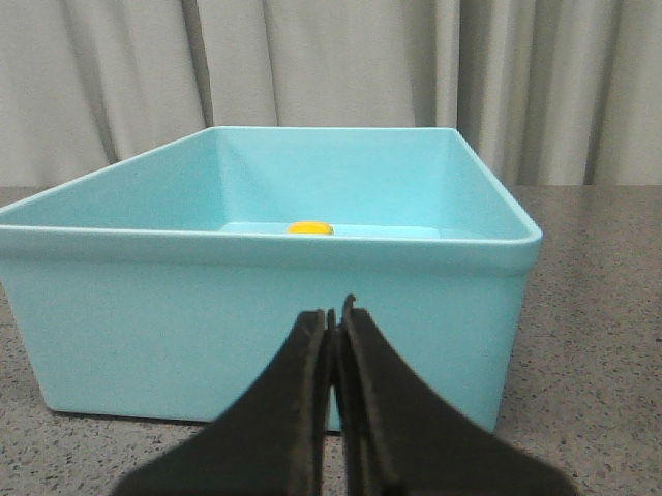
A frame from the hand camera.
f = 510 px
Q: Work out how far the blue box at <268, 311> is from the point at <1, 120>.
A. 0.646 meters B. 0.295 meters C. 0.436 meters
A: A.
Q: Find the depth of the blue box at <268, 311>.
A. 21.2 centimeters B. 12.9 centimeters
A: A.
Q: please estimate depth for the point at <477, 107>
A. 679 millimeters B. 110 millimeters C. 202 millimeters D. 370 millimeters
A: A.
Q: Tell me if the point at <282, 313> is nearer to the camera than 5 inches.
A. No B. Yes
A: A.
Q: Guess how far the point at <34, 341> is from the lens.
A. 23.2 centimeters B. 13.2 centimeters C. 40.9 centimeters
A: A.
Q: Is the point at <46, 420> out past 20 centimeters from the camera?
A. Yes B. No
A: A.
